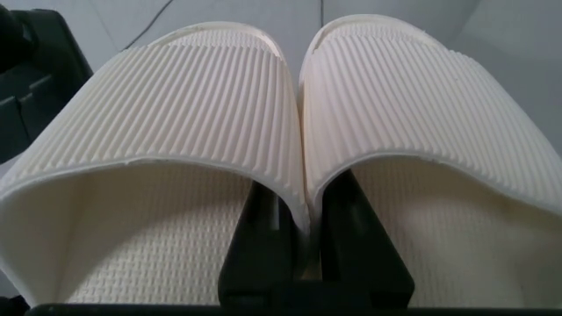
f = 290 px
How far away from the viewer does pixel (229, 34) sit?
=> 7.0 inches, roughly.
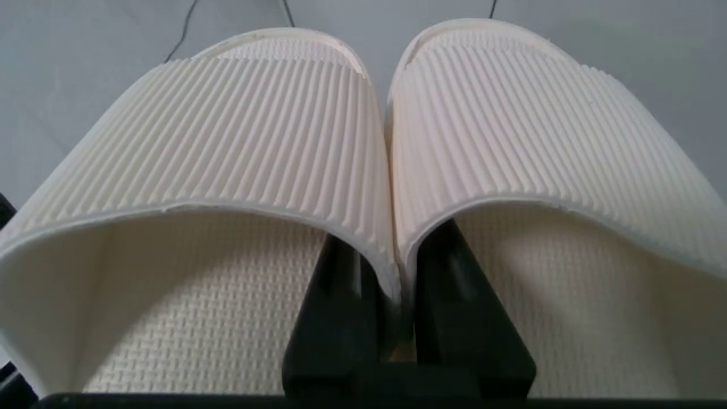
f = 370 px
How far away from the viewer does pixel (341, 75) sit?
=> 5.3 inches, roughly.
